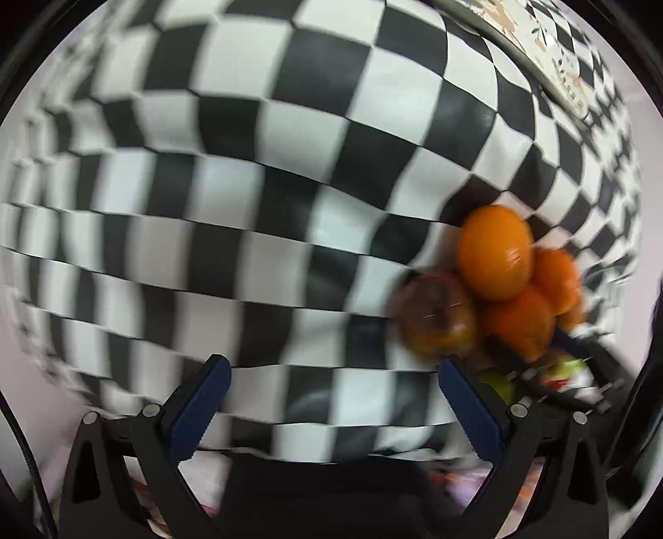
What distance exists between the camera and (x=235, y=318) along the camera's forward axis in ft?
0.49

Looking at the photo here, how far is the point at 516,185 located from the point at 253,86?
193 mm

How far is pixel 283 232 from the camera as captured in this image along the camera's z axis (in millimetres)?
150

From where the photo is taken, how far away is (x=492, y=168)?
0.14 m

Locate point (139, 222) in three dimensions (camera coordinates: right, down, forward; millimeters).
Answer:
(-121, -37, 121)

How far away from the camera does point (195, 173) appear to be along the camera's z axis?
0.413ft

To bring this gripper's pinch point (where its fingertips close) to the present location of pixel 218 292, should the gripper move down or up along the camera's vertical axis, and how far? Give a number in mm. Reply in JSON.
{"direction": "up", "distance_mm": 28}

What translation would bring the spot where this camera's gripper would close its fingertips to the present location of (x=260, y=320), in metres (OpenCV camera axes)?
(-0.046, -0.010, 0.023)

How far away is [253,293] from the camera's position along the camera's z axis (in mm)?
151

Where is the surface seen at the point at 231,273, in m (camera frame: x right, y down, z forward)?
(-0.062, -0.005, 0.145)

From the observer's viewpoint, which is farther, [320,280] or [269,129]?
[320,280]

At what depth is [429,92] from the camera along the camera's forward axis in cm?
11.6

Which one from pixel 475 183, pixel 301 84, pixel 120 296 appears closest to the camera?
pixel 301 84

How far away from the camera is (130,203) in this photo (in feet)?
0.38

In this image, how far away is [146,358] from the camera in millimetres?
132

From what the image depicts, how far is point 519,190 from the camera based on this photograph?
152 mm

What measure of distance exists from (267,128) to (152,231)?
0.303ft

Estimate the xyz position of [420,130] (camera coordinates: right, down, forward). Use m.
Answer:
(0.051, -0.090, 0.125)

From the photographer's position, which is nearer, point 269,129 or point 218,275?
point 269,129

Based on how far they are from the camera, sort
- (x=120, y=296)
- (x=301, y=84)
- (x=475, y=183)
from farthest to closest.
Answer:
1. (x=475, y=183)
2. (x=120, y=296)
3. (x=301, y=84)

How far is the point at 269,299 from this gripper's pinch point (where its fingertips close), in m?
0.05

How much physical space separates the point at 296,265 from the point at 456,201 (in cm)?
12.1

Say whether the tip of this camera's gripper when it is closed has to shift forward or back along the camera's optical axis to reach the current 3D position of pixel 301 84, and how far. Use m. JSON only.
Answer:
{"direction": "back", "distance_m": 0.029}

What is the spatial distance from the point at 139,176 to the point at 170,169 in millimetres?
23

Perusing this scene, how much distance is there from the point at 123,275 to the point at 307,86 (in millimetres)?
157

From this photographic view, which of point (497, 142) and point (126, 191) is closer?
point (126, 191)

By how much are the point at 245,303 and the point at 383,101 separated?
145 millimetres
